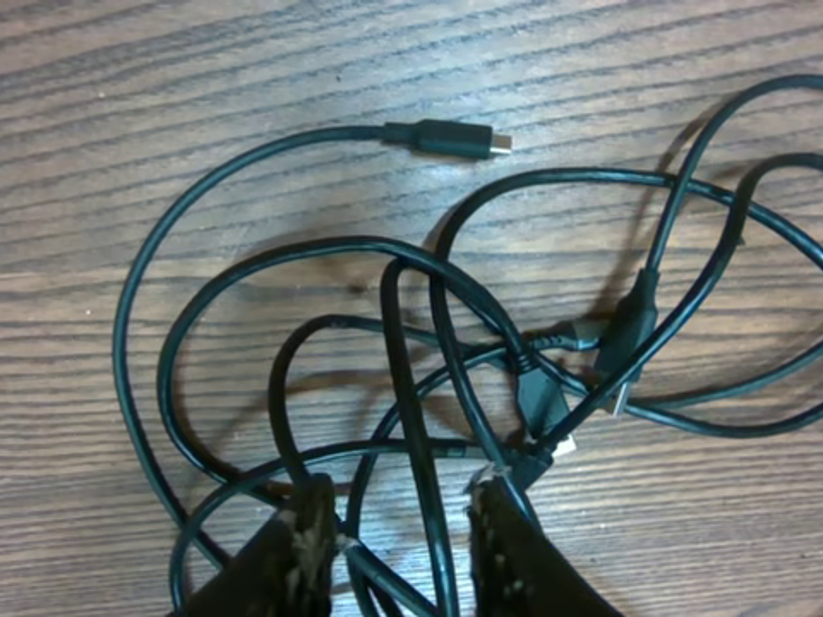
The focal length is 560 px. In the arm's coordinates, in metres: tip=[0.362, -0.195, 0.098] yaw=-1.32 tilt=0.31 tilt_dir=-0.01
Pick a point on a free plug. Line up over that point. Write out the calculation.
Free plug: at (451, 139)
Spot straight below the gripper: (383, 358)
Gap right in the picture ≈ 0.022 m
Gap up in the picture ≈ 0.075 m
Picture right, in the arm's axes = (cos(yaw), sin(yaw)) = (cos(-1.32), sin(-1.32)) = (0.248, -0.969)
Picture up, in the arm's axes = (-sin(yaw), cos(yaw)) = (0.969, 0.248)
Move = gap right · picture right + gap up · picture up = 0.022 · (0.248, -0.969) + 0.075 · (0.969, 0.248) = (0.078, -0.003) m
Goal = tip + move = (0.362, -0.195) + (0.078, -0.003) = (0.440, -0.198) m
Distance to move = √(0.078² + (-0.003)²) = 0.078 m
Lined up to begin with (within 0.02 m)? 0.078 ≥ 0.02, so no
